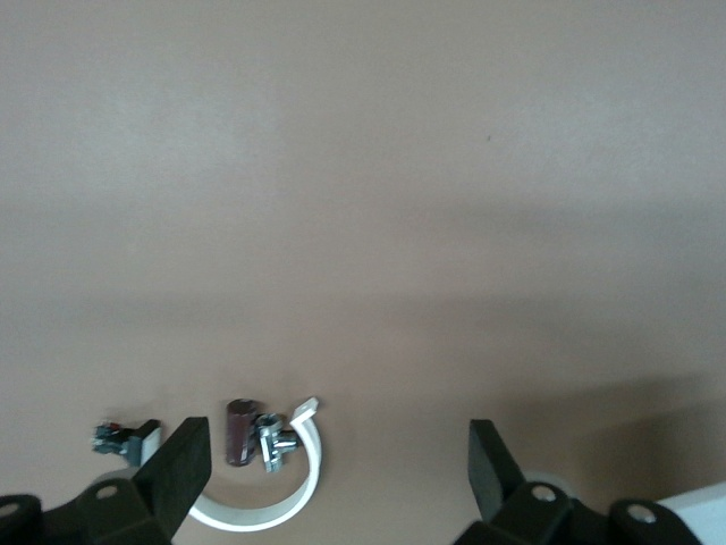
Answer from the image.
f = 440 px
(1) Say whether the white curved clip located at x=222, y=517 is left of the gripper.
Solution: Yes
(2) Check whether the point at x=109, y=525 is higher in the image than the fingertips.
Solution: No.
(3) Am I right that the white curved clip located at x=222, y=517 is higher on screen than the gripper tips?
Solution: No.
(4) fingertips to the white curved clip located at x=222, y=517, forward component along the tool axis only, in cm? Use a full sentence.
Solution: The approach depth from the fingertips to the white curved clip located at x=222, y=517 is about 28.5 centimeters.
